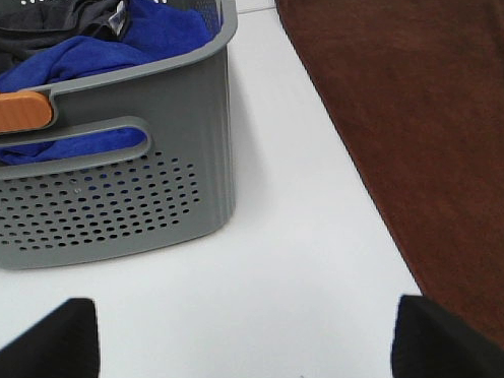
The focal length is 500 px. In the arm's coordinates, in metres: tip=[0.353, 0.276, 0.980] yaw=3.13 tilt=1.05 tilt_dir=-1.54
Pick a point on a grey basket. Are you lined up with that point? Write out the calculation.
Grey basket: at (126, 182)
Going straight down, the gripper lands: below the image
Offset right in the image ~ -0.093 m
Offset up in the image ~ 0.188 m
Image right, in the arm's axes = (cos(yaw), sin(yaw)) = (cos(3.13), sin(3.13)) = (-1.000, 0.012)
Image up, in the arm's axes = (-sin(yaw), cos(yaw)) = (-0.012, -1.000)
Move = offset right * image right + offset up * image up = -0.093 * (-1.000, 0.012) + 0.188 * (-0.012, -1.000) = (0.091, -0.189) m
Goal = tip + move = (0.353, 0.276) + (0.091, -0.189) = (0.444, 0.087) m
Length of the move = sqrt(0.091**2 + (-0.189)**2) = 0.210 m
Lined up (within 0.02 m)? 0.210 >= 0.02, so no
